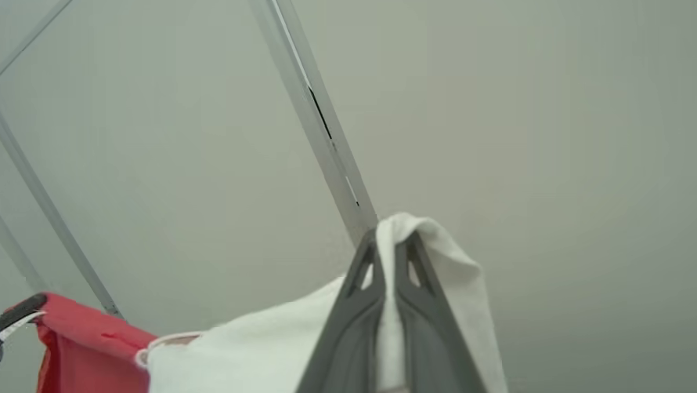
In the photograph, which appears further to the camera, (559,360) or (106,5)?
(106,5)

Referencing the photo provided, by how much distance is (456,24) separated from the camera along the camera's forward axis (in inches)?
19.31

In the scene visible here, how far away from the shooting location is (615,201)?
1.580ft

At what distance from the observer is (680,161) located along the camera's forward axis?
1.426 ft

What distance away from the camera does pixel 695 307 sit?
1.588 ft

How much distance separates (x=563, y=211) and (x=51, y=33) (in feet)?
3.214

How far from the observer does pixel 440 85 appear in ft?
1.735

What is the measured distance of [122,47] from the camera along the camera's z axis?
29.07 inches

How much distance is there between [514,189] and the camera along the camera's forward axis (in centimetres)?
53.1

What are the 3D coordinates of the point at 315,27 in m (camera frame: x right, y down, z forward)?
(-0.047, -0.249, 0.579)

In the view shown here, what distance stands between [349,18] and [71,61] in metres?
0.610

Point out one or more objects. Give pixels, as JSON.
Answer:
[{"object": "white sleeve", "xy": [252, 373]}]

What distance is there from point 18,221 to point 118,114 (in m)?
0.497

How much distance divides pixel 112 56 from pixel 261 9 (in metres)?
0.345

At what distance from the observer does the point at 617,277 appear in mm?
514

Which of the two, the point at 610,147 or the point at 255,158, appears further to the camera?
the point at 255,158

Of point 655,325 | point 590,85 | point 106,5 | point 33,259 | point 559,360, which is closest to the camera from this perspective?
point 590,85

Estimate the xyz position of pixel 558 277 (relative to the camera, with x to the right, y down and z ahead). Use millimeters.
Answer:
(311, 120, 546)
